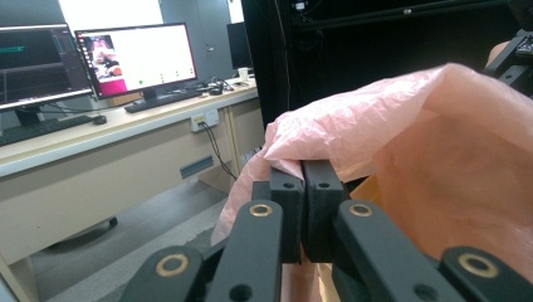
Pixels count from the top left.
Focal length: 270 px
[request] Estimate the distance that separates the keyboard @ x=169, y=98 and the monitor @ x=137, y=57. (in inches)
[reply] About 11.1 in
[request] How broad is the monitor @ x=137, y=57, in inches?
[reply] About 13.7 in
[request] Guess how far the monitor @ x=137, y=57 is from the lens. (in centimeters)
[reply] About 154.2 cm
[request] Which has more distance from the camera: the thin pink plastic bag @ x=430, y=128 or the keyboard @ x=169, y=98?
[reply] The keyboard
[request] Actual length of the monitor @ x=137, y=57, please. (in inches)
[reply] About 23.1 in
